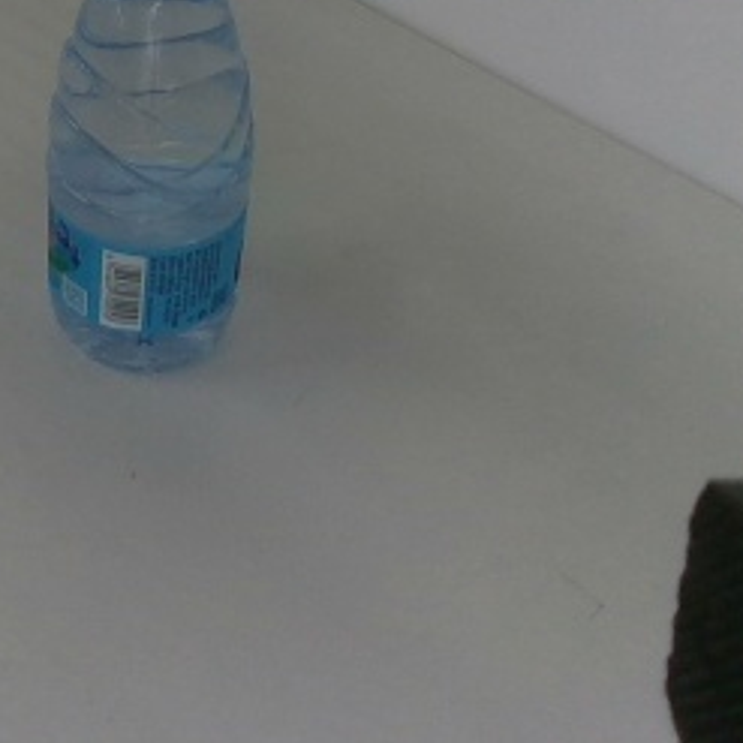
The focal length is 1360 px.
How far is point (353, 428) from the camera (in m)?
0.452
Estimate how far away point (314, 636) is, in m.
0.392
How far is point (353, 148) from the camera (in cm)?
56.8
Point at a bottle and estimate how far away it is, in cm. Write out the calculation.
Location: (145, 166)
Edge pixels: (49, 123), (251, 123)
Span in the image = 251 - 49 = 202 px
Physical span ≈ 6.1 cm
Depth = focal length × physical span / span in the image = 1360 × 6.1 / 202 = 41.1 cm
